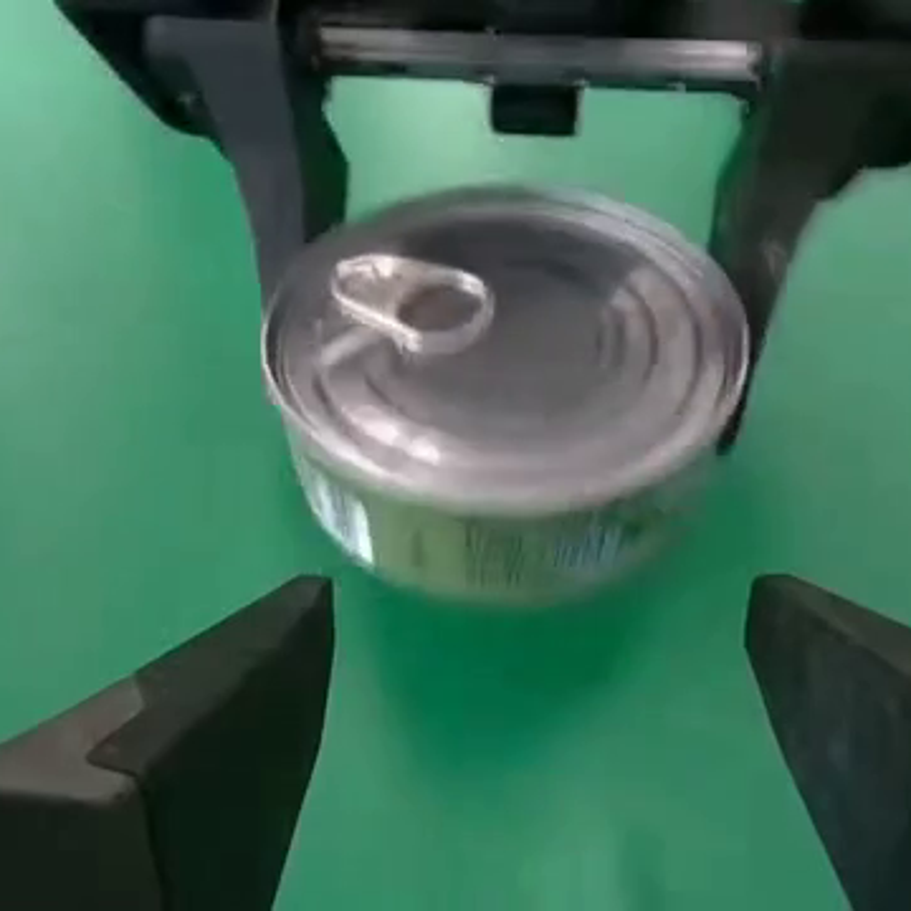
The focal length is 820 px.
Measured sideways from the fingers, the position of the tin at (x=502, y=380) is 0.5 cm to the left.
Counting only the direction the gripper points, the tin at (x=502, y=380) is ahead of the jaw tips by 3.6 cm.
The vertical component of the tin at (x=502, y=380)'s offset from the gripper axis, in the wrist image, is 2.2 cm up.
